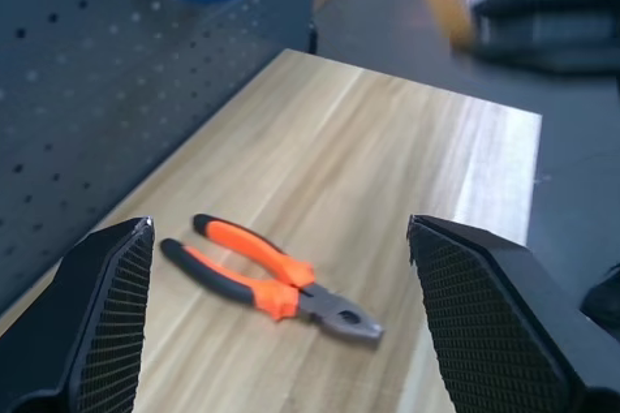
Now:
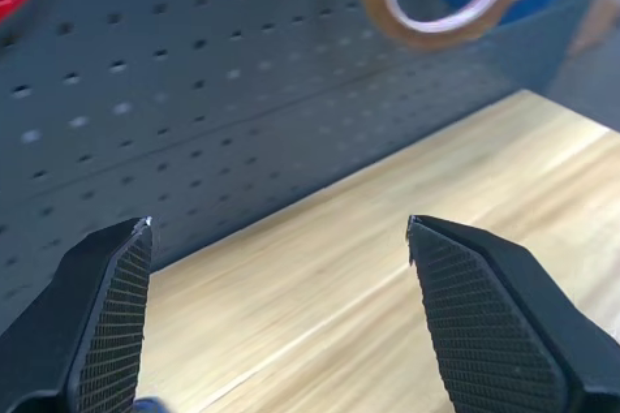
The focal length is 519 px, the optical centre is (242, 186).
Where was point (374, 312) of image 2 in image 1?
[188, 340]
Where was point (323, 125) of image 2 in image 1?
[74, 155]
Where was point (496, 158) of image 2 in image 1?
[274, 127]
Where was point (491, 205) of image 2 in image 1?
[281, 178]
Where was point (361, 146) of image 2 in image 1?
[132, 159]
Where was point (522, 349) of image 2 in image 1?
on the gripper
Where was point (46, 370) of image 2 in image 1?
on the gripper
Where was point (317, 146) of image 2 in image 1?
[76, 179]
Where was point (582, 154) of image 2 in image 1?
[348, 100]
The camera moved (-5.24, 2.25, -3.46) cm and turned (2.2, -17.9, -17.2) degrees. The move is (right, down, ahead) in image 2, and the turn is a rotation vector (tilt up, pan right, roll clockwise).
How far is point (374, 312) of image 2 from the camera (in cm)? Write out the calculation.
Match in image 1: (188, 340)
Lens distortion: small
With the camera's turn undone = (188, 340) rotated by (-2.2, 17.9, 17.2) degrees = (302, 363)
Shift in x = 302 - 374 = -72 px
Pixels from centre = 302 - 242 = 60 px
Depth = (focal length * move right - pixels from centre * move ahead) / shift = (519 * (-5.24) - 60 * (-3.46)) / (-72) = (-2719.56 - (-207.6)) / (-72) = -2511.96 / (-72) = 34.9 cm
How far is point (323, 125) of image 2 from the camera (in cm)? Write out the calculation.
Match in image 1: (74, 155)
Lens distortion: small
With the camera's turn undone = (74, 155) rotated by (-2.2, 17.9, 17.2) degrees = (252, 153)
Shift in x = 252 - 323 = -71 px
Pixels from centre = 252 - 242 = 10 px
Depth = (focal length * move right - pixels from centre * move ahead) / shift = (519 * (-5.24) - 10 * (-3.46)) / (-71) = (-2719.56 - (-34.6)) / (-71) = -2684.96 / (-71) = 37.8 cm
